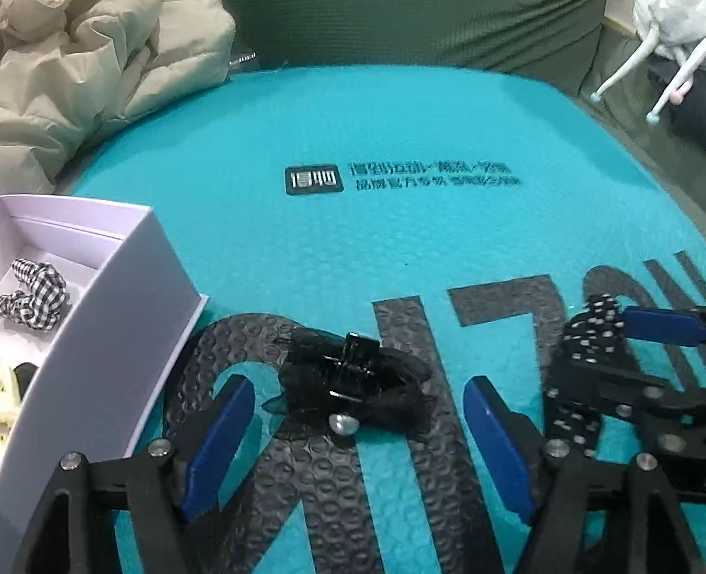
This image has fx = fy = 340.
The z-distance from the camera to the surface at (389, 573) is 0.090 m.
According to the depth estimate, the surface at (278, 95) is 0.338 m from the camera.
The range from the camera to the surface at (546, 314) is 0.163 m.
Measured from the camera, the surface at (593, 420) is 0.109 m away.
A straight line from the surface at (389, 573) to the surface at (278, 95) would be 0.420 m long.
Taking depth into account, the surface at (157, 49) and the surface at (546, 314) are 0.485 m apart.
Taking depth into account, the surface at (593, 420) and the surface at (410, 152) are 0.231 m apart.
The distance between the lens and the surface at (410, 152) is 0.259 m.
